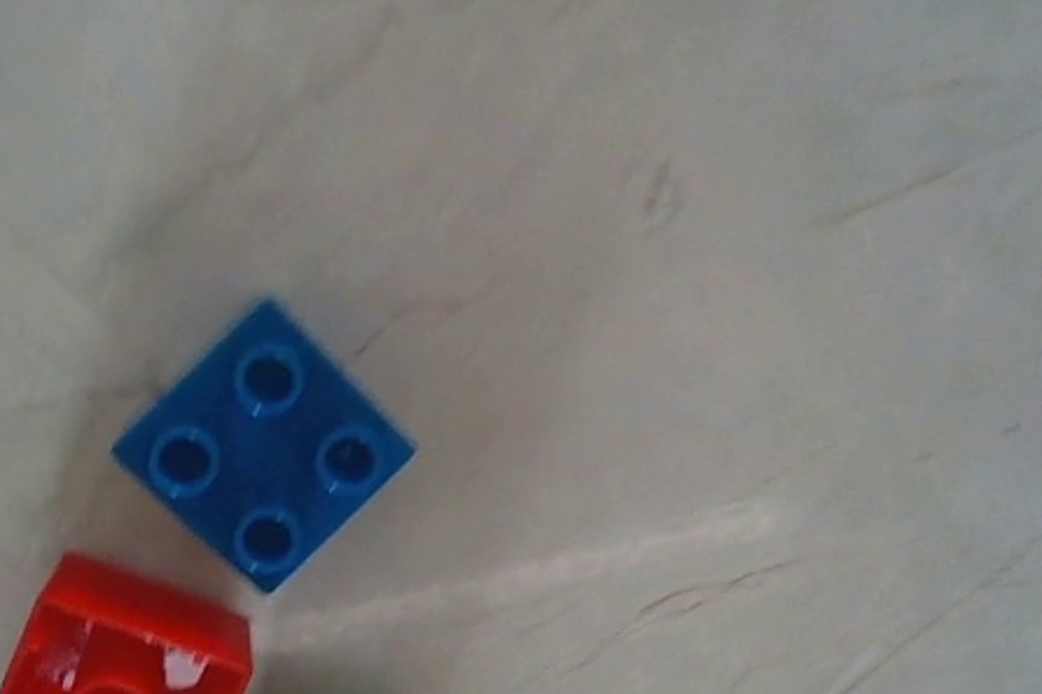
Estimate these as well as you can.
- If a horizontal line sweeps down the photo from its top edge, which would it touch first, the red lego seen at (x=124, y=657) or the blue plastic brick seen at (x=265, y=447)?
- the blue plastic brick
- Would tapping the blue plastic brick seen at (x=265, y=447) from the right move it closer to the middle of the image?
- no
